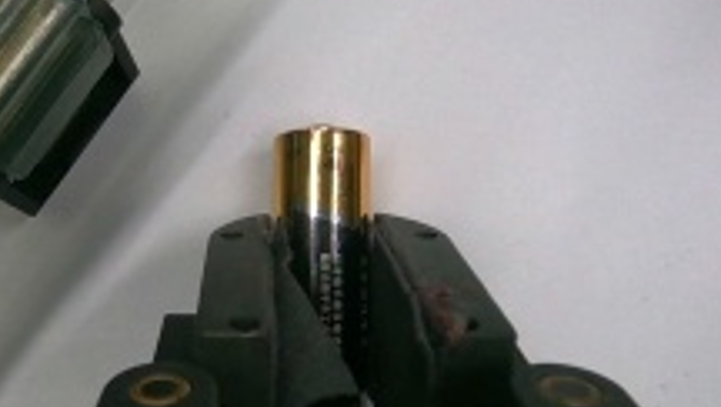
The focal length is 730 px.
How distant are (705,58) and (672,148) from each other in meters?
0.017

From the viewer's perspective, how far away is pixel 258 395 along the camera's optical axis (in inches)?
2.54

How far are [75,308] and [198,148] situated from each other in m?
0.031

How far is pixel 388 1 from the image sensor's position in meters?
0.121

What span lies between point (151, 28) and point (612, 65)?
0.249 feet

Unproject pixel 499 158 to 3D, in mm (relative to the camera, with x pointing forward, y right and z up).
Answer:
(122, 22, 7)

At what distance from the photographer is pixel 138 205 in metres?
0.107

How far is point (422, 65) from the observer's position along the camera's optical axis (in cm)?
12.1

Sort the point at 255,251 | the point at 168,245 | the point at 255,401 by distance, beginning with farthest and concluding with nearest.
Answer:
1. the point at 168,245
2. the point at 255,251
3. the point at 255,401

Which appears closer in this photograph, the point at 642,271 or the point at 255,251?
the point at 255,251

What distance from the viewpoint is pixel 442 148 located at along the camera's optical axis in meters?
0.120

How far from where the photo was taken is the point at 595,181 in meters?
0.125

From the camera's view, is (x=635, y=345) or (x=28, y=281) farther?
(x=635, y=345)

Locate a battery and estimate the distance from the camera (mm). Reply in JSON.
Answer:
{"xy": [322, 295], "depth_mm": 94}

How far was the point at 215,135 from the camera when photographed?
112 mm

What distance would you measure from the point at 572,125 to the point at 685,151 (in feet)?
0.065

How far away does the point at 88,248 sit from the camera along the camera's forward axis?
0.344 ft

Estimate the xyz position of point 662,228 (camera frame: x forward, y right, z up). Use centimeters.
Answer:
(12.6, 4.8, -0.4)
